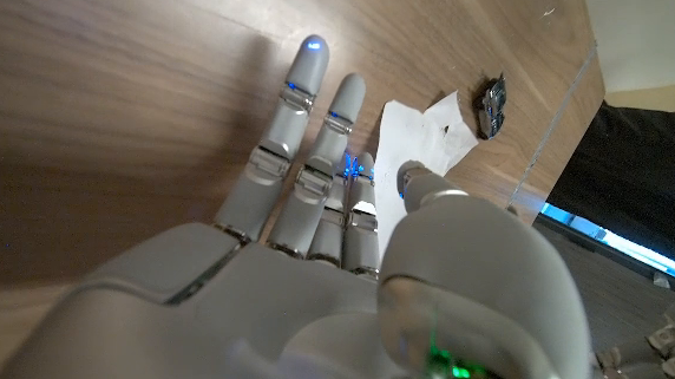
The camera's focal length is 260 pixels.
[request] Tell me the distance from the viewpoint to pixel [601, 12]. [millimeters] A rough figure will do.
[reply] 1308 mm
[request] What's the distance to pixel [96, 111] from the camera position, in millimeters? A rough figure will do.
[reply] 115 mm
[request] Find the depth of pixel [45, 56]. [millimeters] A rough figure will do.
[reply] 102 mm
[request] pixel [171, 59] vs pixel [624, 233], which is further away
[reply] pixel [624, 233]
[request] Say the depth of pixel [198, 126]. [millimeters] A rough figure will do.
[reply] 139 mm
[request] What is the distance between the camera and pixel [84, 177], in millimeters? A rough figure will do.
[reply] 121 mm
